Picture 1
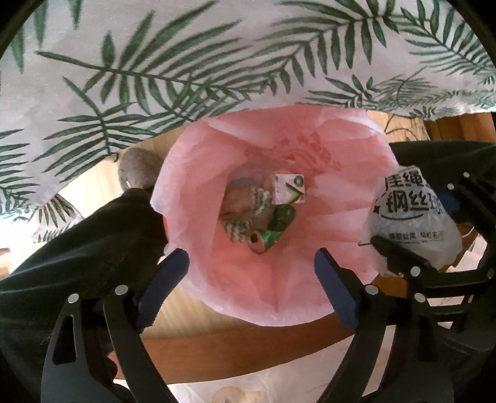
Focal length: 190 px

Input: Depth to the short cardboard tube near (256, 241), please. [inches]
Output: 14.8 in
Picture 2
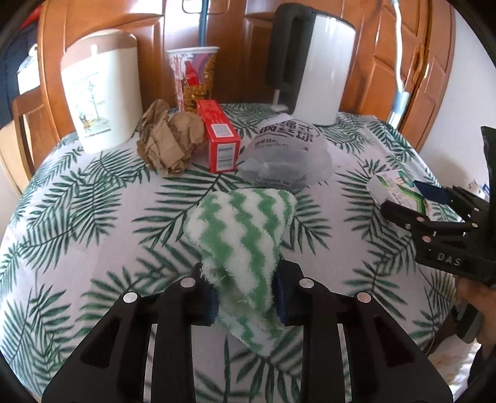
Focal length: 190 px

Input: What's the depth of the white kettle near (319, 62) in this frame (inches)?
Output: 9.4 in
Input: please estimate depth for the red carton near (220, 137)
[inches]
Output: 7.1 in
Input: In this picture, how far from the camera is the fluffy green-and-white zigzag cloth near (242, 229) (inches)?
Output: 3.3 in
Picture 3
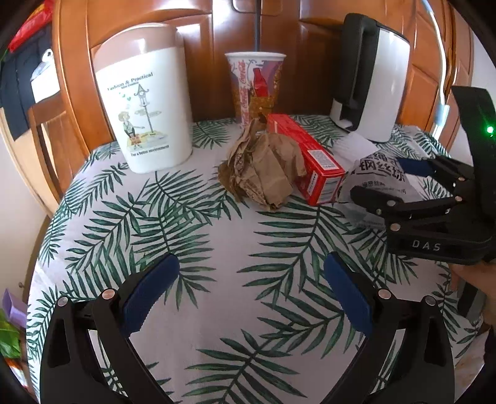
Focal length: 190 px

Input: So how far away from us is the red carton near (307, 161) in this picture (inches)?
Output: 6.8 in
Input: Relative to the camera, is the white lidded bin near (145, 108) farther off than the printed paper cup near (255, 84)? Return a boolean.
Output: false
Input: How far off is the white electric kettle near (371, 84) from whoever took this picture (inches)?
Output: 8.5 in
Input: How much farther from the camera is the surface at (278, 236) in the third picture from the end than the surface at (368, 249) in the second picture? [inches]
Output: 9.7 in
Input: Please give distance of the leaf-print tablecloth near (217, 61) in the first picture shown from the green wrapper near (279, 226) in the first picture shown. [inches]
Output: 14.6 in
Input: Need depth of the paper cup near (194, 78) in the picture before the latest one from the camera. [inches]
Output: 9.5 in
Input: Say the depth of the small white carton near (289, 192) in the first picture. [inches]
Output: 15.9 in
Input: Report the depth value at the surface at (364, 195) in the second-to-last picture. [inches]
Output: 8.0 in
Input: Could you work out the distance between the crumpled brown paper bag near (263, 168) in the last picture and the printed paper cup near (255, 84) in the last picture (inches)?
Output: 6.0 in
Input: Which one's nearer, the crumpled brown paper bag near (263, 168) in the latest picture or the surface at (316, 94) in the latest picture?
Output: the crumpled brown paper bag near (263, 168) in the latest picture
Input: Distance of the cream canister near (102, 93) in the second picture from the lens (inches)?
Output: 6.5 in
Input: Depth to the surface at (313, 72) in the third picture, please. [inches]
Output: 11.6 in
